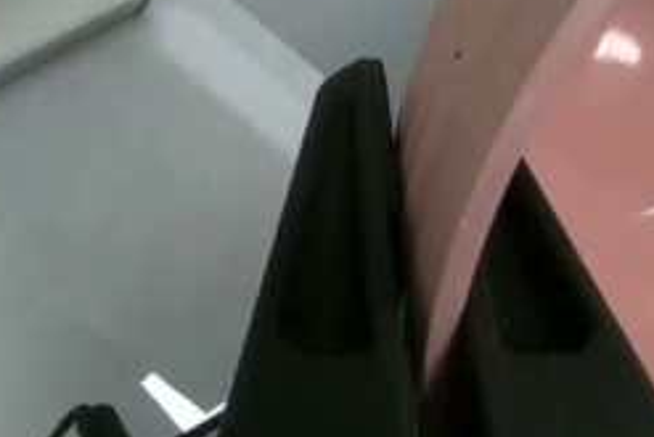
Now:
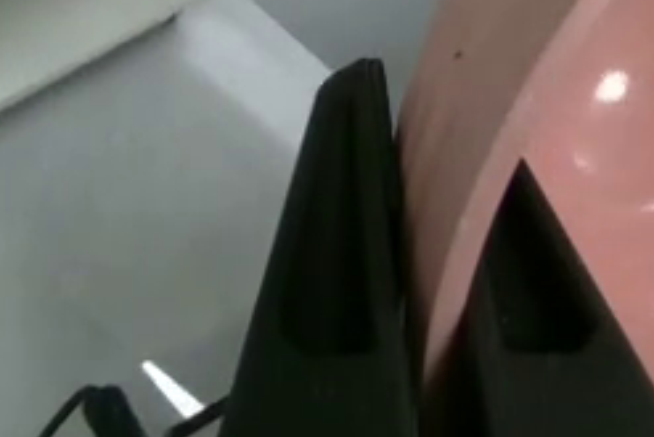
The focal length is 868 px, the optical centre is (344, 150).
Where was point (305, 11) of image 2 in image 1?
out of view
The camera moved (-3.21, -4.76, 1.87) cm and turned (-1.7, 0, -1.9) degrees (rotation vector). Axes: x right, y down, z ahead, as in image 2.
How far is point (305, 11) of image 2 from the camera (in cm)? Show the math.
Match in image 1: out of view, so can't triangulate
Estimated depth ≈ 78.8 cm
